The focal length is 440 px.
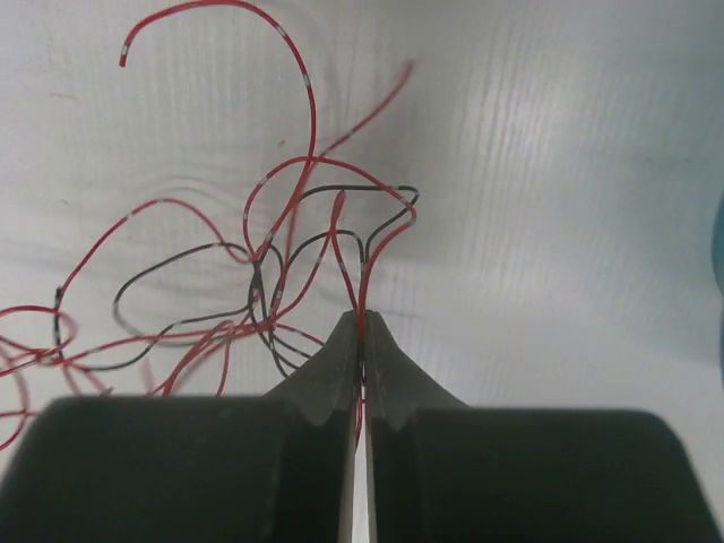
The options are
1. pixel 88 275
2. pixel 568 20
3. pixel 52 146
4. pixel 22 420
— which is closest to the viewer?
pixel 568 20

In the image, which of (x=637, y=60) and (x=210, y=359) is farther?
(x=210, y=359)

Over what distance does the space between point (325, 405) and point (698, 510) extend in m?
0.055

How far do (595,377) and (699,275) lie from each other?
0.192 feet

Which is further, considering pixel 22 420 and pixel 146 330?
pixel 22 420

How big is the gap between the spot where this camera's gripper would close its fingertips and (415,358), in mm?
59

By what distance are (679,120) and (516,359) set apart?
4.29 inches

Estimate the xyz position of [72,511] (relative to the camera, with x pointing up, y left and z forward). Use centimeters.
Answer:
(-1.6, 1.9, 2.8)

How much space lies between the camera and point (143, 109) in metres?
0.166

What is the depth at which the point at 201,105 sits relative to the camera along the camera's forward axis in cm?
16.4

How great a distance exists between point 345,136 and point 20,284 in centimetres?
17.3

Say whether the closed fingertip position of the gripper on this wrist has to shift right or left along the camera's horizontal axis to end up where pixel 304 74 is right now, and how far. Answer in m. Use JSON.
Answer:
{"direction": "left", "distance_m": 0.020}

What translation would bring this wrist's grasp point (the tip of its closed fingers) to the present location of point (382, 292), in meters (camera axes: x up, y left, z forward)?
(0.009, -0.009, 0.038)

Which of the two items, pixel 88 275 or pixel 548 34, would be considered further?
pixel 88 275

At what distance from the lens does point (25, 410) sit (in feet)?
0.792

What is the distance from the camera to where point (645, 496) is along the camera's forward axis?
0.029 meters

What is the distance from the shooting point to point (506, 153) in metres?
0.160

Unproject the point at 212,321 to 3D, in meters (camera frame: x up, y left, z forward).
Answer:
(-0.023, 0.071, 0.203)

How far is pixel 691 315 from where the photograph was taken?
17.8 cm

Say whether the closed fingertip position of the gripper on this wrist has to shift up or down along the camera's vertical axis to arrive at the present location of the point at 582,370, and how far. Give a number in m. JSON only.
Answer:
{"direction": "down", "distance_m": 0.026}

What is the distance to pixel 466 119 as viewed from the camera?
157 mm

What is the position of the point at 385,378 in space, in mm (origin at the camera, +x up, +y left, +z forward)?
(-22, -4, 90)

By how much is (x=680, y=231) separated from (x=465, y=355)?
0.096 m

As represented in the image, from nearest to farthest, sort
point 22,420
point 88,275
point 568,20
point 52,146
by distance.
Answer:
point 568,20 < point 52,146 < point 88,275 < point 22,420

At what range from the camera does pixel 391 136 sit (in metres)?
0.161

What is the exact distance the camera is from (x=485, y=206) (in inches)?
6.63

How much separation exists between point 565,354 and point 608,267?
43 millimetres
